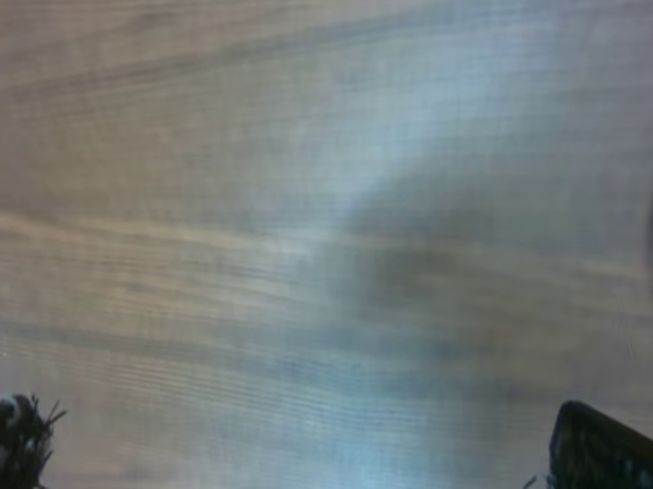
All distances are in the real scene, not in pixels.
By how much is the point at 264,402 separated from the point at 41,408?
16.1 cm

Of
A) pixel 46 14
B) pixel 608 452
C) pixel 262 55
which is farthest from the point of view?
pixel 46 14

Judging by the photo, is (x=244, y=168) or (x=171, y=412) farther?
(x=171, y=412)

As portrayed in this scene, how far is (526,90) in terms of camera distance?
9.87 inches

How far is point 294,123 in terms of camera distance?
275mm

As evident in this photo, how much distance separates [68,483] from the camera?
13.42 inches

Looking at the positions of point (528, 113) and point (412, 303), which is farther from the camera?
point (412, 303)

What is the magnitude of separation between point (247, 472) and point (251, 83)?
0.231m

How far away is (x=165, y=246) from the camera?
0.301m

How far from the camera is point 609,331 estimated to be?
10.20 inches

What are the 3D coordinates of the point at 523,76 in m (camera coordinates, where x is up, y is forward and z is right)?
(0.082, 0.250, 0.096)

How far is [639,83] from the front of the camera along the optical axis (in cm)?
24.1

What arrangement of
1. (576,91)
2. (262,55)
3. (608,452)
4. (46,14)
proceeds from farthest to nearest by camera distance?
1. (46,14)
2. (262,55)
3. (576,91)
4. (608,452)

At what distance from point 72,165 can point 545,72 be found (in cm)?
27.0

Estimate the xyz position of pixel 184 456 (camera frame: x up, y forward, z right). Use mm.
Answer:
(-135, 319, -90)

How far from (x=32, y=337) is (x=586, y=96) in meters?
0.356

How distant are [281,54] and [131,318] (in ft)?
0.600

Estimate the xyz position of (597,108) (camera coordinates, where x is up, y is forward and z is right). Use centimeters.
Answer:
(6.5, 24.6, 12.9)

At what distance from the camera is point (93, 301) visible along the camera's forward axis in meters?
0.316

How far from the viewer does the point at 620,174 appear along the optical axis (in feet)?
0.814

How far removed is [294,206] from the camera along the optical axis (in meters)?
0.282

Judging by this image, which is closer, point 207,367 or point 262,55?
point 262,55

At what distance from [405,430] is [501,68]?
0.651ft
